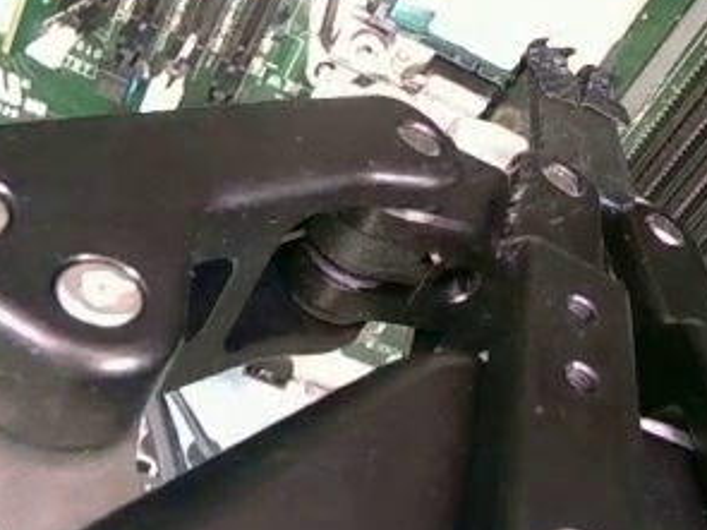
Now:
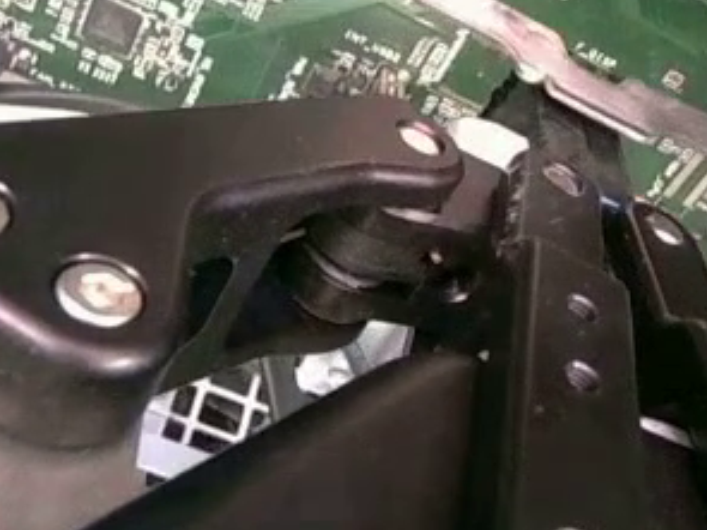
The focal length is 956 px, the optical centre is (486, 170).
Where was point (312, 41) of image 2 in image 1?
hidden
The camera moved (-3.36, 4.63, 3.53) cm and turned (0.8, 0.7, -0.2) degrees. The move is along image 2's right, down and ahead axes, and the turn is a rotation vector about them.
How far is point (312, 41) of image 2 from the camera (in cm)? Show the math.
In image 1: hidden, so can't triangulate
Estimated depth: about 20.4 cm
